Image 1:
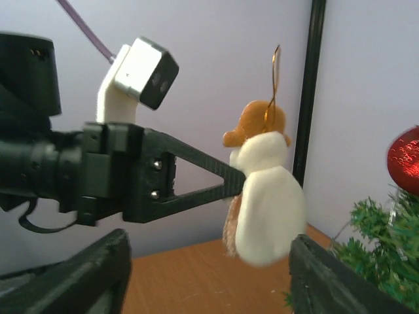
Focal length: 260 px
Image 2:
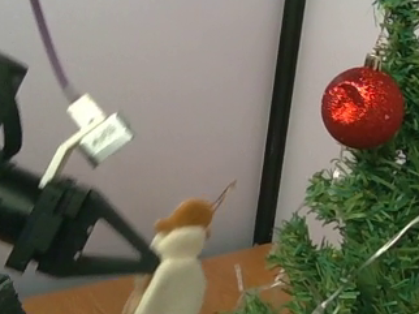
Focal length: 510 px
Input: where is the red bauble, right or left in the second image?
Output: Right.
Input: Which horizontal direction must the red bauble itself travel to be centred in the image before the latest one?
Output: Left.
